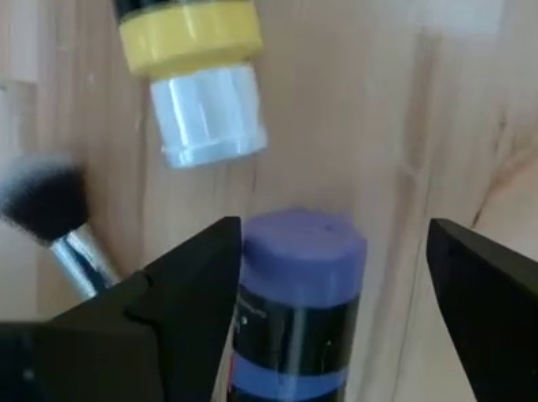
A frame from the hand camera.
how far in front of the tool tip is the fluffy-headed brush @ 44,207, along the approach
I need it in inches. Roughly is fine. About 1 in, forward only.
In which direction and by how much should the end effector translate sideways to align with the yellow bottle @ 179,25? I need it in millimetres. For the yellow bottle @ 179,25: 35 mm left.
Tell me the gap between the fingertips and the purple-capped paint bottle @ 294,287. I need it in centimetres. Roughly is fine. roughly 2 cm
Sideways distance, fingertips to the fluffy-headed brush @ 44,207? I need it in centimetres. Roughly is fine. 9 cm left to line up with the fluffy-headed brush @ 44,207.
